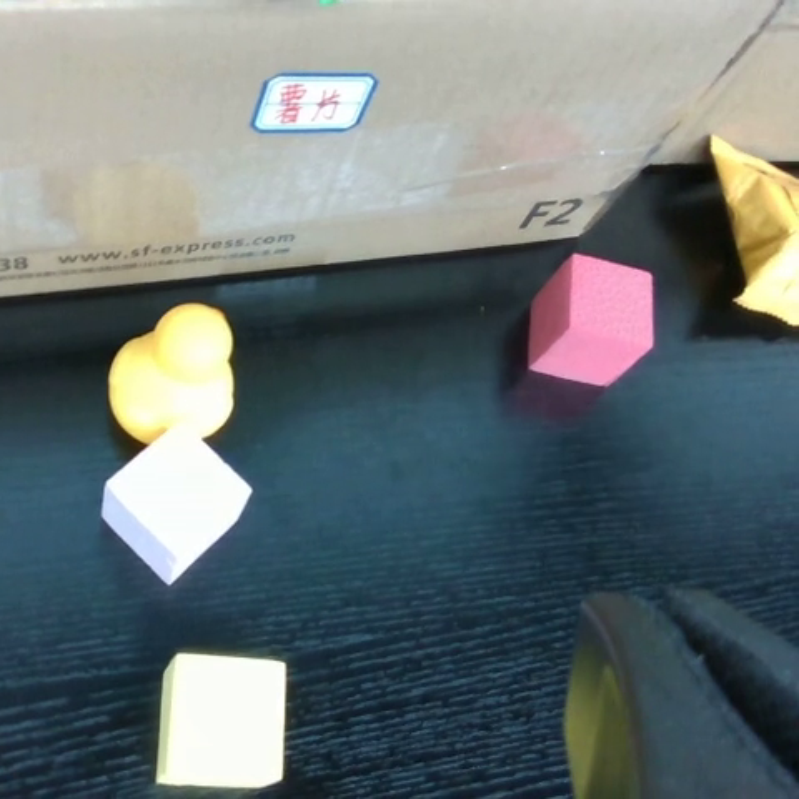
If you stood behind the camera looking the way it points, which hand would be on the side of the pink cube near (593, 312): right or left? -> right
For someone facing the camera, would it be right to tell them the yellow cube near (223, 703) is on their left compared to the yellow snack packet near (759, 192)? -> no
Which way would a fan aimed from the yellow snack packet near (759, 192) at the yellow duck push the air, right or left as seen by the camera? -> left
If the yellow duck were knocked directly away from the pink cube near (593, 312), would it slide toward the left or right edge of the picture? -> left
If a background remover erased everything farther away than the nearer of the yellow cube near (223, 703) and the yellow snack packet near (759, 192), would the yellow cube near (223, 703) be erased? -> no
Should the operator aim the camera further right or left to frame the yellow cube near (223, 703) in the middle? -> left
